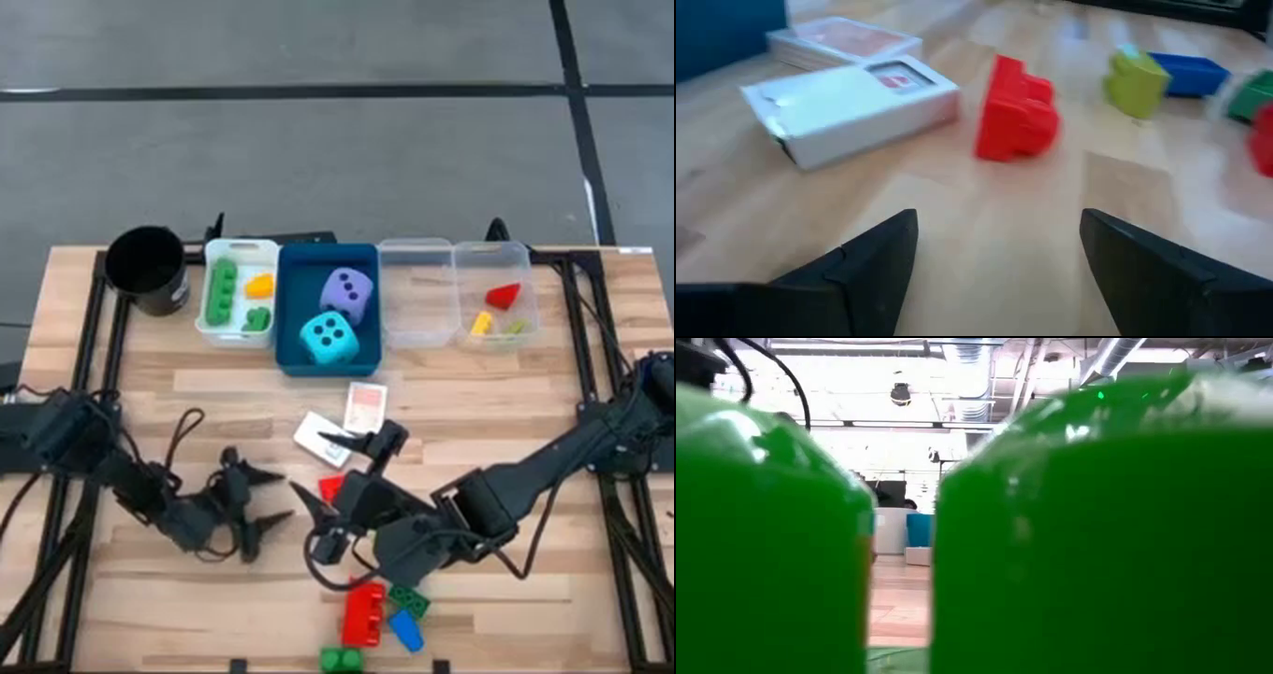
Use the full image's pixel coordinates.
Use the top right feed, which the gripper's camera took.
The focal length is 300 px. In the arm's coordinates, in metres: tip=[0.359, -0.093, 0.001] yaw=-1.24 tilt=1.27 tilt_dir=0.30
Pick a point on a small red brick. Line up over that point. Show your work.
Small red brick: at (1016, 111)
Spot straight below the gripper: (999, 246)
Error right in the image ≈ 0.007 m
Error up in the image ≈ 0.051 m
Image right, in the arm's axes = (cos(yaw), sin(yaw)) = (cos(-1.24), sin(-1.24)) = (0.325, -0.946)
Image up, in the arm's axes = (-sin(yaw), cos(yaw)) = (0.946, 0.325)
Move = error right × image right + error up × image up = 0.007 × (0.325, -0.946) + 0.051 × (0.946, 0.325) = (0.051, 0.010) m
Goal = tip + move = (0.359, -0.093) + (0.051, 0.010) = (0.410, -0.083) m
Distance to move = √(0.051² + 0.010²) = 0.052 m
Already lined up (within 0.02 m)? 0.052 ≥ 0.02, so no
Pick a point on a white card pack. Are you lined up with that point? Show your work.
White card pack: at (854, 104)
Spot straight below the gripper: (999, 246)
Error right in the image ≈ -0.072 m
Error up in the image ≈ 0.064 m
Image right, in the arm's axes = (cos(yaw), sin(yaw)) = (cos(-1.24), sin(-1.24)) = (0.325, -0.946)
Image up, in the arm's axes = (-sin(yaw), cos(yaw)) = (0.946, 0.325)
Move = error right × image right + error up × image up = -0.072 × (0.325, -0.946) + 0.064 × (0.946, 0.325) = (0.037, 0.089) m
Goal = tip + move = (0.359, -0.093) + (0.037, 0.089) = (0.396, -0.004) m
Distance to move = √(0.037² + 0.089²) = 0.096 m
Lined up (within 0.02 m)? 0.096 ≥ 0.02, so no
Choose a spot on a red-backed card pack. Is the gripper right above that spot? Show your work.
Red-backed card pack: at (845, 42)
Spot straight below the gripper: (999, 246)
Error right in the image ≈ -0.106 m
Error up in the image ≈ 0.152 m
Image right, in the arm's axes = (cos(yaw), sin(yaw)) = (cos(-1.24), sin(-1.24)) = (0.325, -0.946)
Image up, in the arm's axes = (-sin(yaw), cos(yaw)) = (0.946, 0.325)
Move = error right × image right + error up × image up = -0.106 × (0.325, -0.946) + 0.152 × (0.946, 0.325) = (0.109, 0.150) m
Goal = tip + move = (0.359, -0.093) + (0.109, 0.150) = (0.468, 0.057) m
Distance to move = √(0.109² + 0.150²) = 0.185 m
Lined up (within 0.02 m)? 0.185 ≥ 0.02, so no
